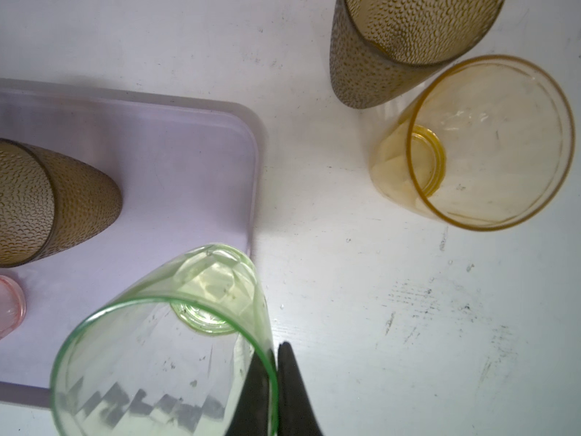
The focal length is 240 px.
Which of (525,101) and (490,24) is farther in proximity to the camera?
(525,101)

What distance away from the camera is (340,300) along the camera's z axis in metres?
0.229

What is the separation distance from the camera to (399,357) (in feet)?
0.772

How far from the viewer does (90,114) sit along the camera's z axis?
20.3cm

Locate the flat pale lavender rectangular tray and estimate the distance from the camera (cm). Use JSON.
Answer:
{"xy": [168, 158], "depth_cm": 20.9}

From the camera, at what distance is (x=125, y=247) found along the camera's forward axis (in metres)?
0.215

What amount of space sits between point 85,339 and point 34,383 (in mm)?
260

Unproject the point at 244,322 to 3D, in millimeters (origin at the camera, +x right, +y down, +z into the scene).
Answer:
(-15, 31, 78)

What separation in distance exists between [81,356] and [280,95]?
0.205 meters

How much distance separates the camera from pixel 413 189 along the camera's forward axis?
133mm

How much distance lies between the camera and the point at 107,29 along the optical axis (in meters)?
0.201

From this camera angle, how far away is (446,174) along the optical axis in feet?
0.698

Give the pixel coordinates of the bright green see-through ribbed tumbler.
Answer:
(159, 362)

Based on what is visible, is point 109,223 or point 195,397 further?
point 109,223

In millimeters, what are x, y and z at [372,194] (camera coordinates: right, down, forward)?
(71, -20, 221)

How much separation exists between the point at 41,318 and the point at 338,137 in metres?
0.321

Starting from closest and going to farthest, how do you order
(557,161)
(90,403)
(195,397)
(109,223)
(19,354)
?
(90,403) → (195,397) → (557,161) → (109,223) → (19,354)

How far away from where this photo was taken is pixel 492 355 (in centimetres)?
23.7

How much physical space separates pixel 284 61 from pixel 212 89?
67mm
